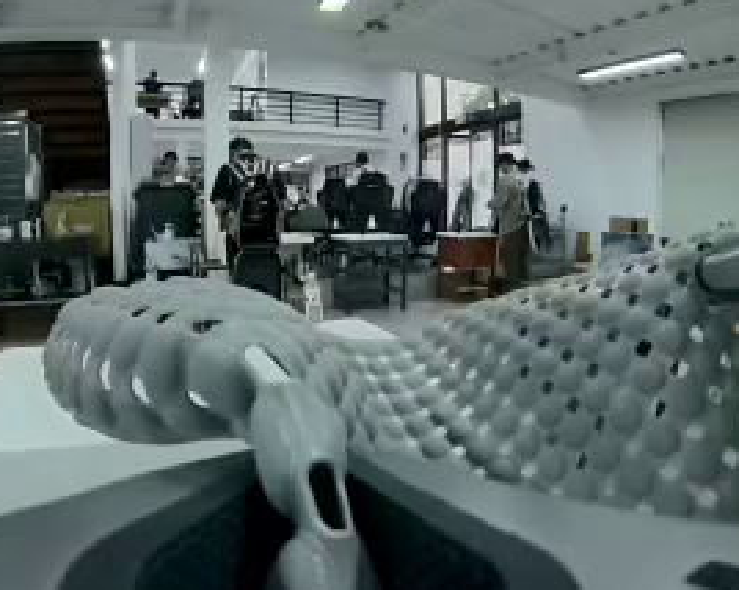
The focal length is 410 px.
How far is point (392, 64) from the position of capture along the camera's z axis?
402.7 centimetres

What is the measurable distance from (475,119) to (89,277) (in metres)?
5.130

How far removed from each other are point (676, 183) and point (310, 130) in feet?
16.468

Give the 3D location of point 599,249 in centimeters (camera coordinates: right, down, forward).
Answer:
(332.3, -60.0, 578.4)

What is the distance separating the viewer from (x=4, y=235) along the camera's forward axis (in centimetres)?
248.3

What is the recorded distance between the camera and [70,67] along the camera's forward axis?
3.020m

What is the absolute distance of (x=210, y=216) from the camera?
3426mm

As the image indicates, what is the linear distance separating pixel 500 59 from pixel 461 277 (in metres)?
2.574

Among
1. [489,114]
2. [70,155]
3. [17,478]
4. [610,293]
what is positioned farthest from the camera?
[489,114]

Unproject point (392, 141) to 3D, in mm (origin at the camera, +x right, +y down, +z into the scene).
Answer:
(376, -2193, 5810)

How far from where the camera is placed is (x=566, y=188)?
19.547ft

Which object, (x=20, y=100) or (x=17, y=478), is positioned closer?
(x=17, y=478)

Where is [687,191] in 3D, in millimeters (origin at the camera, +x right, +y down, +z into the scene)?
(4197, -1238, 4845)

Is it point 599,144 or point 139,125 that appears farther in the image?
point 599,144

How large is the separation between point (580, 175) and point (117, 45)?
6088 mm

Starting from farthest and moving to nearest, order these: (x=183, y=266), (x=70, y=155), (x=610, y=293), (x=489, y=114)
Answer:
(x=489, y=114) → (x=70, y=155) → (x=183, y=266) → (x=610, y=293)

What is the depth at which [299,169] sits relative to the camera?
5900 mm

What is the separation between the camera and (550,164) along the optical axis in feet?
19.841

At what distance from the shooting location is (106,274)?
3.315 metres

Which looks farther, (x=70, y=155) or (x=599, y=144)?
(x=599, y=144)

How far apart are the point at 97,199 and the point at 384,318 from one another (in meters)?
2.797

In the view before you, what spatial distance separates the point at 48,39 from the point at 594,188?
6.731m

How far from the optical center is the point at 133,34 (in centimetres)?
275.3
